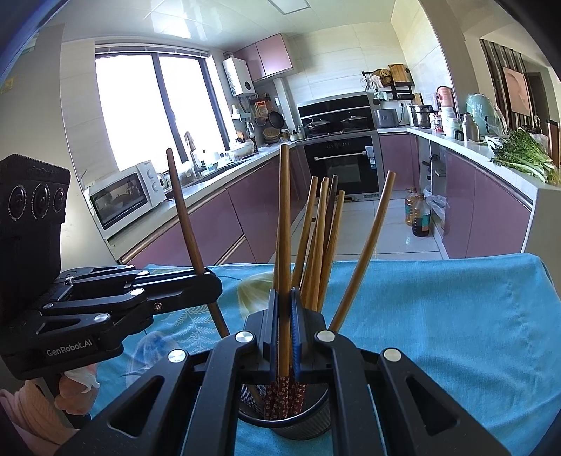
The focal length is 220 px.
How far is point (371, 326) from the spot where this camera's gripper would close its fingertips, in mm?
166

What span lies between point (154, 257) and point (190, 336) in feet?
1.868

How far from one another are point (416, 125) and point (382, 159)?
0.563 metres

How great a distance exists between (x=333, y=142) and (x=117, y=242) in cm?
216.4

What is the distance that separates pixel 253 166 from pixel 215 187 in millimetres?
463

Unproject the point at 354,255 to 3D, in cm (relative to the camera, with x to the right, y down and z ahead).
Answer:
(54.6, 9.4, 156.8)

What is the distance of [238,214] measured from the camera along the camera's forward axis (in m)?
1.290

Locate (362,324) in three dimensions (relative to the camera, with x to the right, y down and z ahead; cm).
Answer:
(10.0, 10.2, 24.1)

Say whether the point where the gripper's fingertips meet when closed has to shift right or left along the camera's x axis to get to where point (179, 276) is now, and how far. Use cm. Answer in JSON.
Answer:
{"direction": "left", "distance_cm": 5.7}

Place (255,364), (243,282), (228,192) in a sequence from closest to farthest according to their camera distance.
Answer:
(255,364), (243,282), (228,192)

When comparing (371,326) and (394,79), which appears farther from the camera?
(394,79)

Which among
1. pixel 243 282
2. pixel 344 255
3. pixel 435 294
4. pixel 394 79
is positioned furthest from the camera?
pixel 394 79

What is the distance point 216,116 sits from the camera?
2099mm

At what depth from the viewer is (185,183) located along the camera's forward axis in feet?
4.812

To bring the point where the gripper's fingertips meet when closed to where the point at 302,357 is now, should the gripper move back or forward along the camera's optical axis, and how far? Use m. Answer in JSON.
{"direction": "back", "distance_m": 0.058}

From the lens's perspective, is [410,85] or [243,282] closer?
[243,282]

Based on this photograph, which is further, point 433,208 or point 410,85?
point 410,85

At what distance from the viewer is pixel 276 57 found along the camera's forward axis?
6.277ft

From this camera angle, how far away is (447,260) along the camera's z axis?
0.263 m

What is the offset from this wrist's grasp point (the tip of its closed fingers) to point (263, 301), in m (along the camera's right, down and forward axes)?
(-0.032, 0.057, 0.204)

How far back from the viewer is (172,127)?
152.1 cm

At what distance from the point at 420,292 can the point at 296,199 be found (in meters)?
2.110

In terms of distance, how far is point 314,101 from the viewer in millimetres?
2257

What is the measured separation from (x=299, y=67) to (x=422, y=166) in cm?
200.3

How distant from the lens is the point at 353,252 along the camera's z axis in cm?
160.6

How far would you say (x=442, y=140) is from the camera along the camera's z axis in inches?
33.76

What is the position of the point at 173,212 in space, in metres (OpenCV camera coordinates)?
(-0.467, -0.128, 0.830)
